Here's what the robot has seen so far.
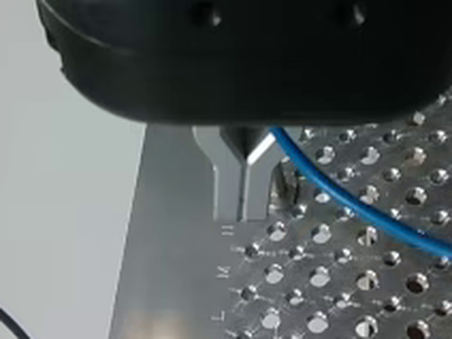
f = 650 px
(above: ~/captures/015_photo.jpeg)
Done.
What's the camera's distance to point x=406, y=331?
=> 271 mm.
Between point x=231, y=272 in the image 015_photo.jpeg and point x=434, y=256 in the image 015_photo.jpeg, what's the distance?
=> 88 mm.
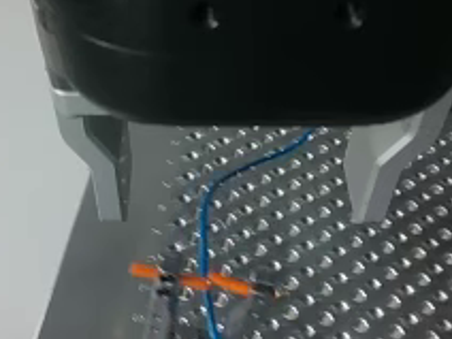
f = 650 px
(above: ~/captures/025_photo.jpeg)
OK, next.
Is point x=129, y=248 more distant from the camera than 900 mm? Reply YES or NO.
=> NO.
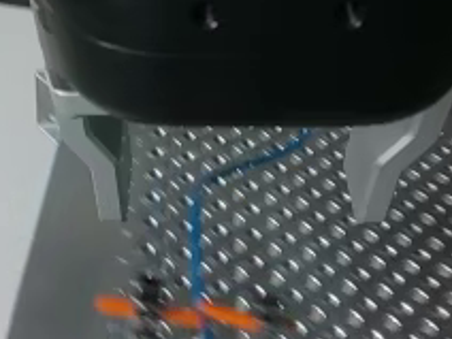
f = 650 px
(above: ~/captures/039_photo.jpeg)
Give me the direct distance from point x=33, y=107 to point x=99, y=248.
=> 139 mm.
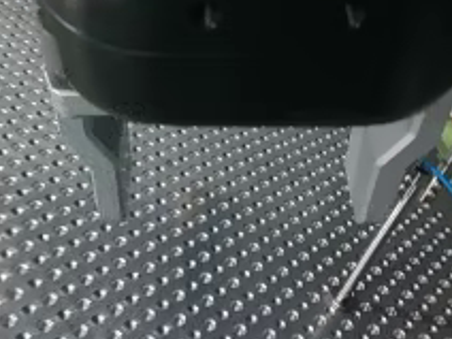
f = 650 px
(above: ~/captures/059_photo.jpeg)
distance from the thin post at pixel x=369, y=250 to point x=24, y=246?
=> 224 mm.
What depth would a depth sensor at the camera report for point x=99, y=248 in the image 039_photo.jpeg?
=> 350 mm.
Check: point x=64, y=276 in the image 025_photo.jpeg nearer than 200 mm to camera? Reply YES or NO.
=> NO.
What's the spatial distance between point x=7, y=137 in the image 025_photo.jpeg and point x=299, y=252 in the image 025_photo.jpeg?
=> 209 mm.
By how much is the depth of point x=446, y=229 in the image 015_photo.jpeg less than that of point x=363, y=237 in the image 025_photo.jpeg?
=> 128 mm.
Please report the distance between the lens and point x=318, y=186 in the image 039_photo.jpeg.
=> 416 mm.
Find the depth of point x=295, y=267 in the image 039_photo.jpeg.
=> 367 mm.
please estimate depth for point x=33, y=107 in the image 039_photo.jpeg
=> 439 mm.
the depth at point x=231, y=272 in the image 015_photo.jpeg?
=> 294 mm.
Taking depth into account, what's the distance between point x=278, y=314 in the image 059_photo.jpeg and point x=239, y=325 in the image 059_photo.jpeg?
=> 31 mm.
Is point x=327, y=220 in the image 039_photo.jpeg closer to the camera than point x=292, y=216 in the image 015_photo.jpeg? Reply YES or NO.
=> NO.
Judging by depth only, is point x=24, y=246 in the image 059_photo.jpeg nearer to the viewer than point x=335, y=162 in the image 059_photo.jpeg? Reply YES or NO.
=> YES.
